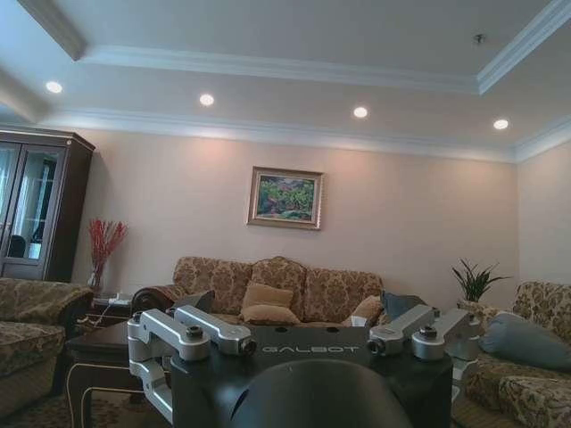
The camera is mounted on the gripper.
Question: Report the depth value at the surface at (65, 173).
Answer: 338 centimeters

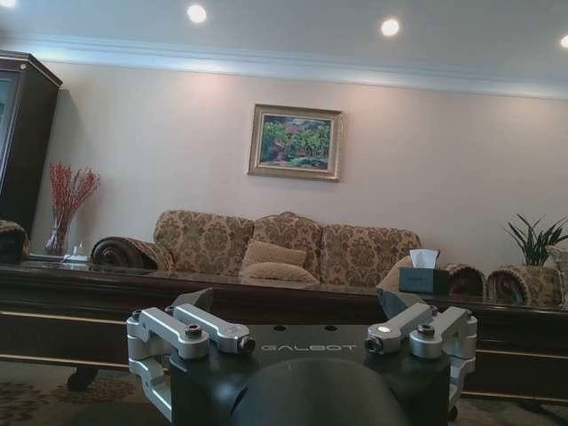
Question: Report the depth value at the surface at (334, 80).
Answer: 317 centimeters

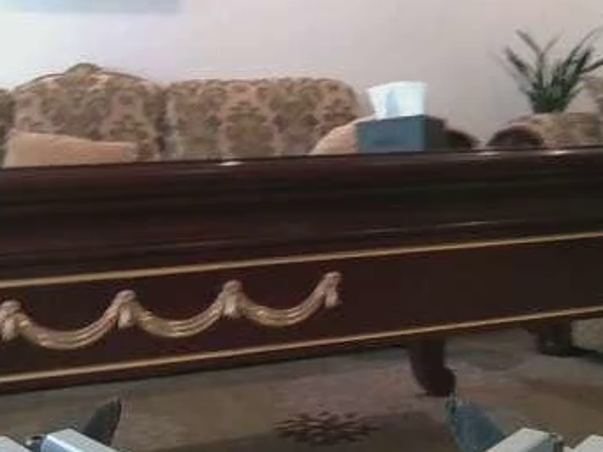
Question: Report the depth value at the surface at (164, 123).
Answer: 250 centimeters

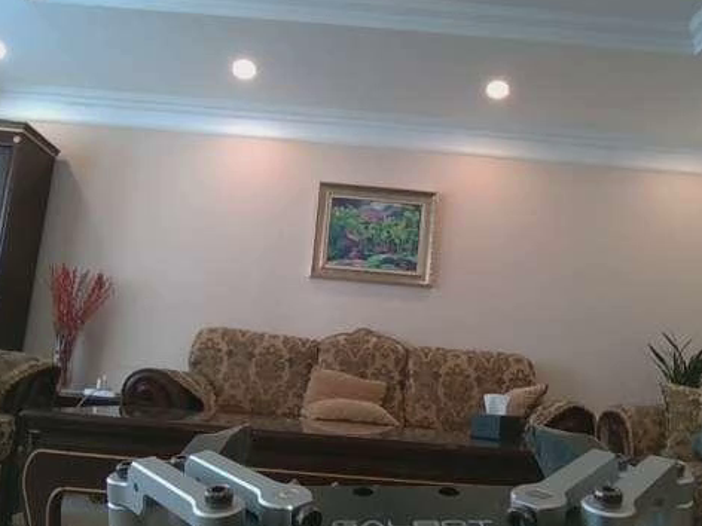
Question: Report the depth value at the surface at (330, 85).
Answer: 371 centimeters

